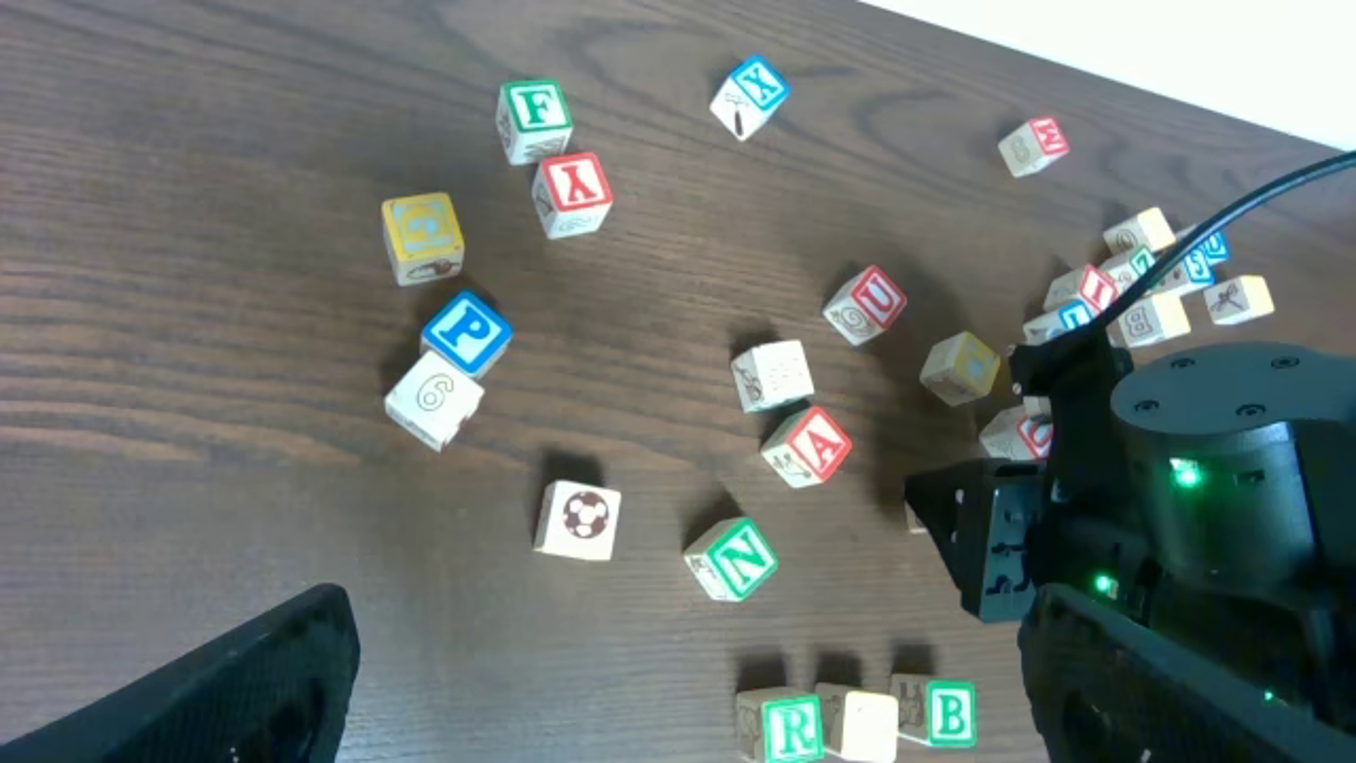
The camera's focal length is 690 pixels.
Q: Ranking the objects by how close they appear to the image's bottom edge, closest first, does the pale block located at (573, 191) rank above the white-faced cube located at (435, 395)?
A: No
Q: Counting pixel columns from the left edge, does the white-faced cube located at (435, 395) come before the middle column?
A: Yes
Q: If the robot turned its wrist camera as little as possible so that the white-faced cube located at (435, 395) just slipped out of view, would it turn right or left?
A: Right
